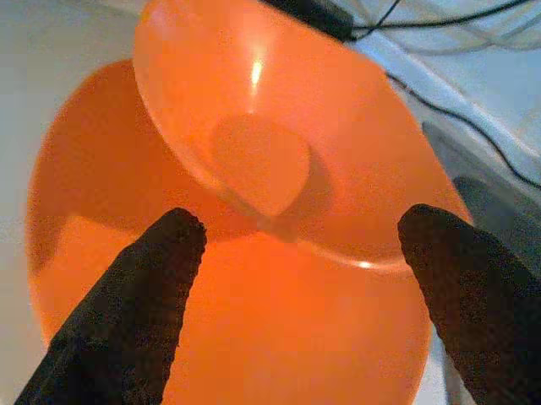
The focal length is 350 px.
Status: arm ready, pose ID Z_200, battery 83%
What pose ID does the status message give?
Z_200

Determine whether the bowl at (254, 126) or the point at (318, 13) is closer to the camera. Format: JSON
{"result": "bowl at (254, 126)"}

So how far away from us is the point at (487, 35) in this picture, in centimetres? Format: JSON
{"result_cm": 39.6}

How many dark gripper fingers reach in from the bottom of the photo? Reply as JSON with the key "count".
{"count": 2}

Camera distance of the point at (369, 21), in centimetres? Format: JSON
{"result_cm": 42.2}

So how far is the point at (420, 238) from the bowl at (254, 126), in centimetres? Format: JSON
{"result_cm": 15.2}

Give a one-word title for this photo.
Dishes

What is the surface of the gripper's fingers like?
Dark, rough and textured

